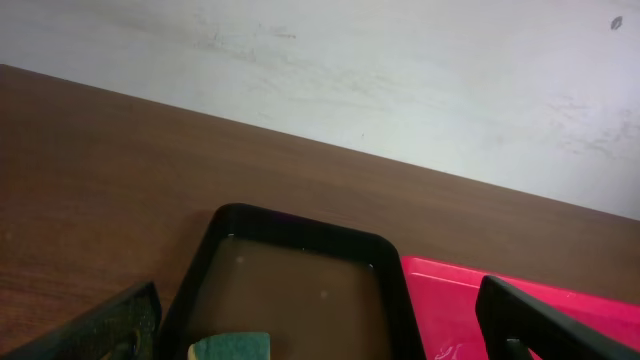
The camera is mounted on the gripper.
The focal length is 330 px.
Along the approach vector, what's the offset from the TCP to the sponge? Use cm. Round it. Say it as you would aloud.
Answer: Seven centimetres.
camera image wise should i go up or down to be aiming at the sponge
Answer: Down.
State the lateral offset of the sponge with respect to the gripper tips. Use cm. Round it. Say it as you would aloud.
Answer: Six centimetres to the left.
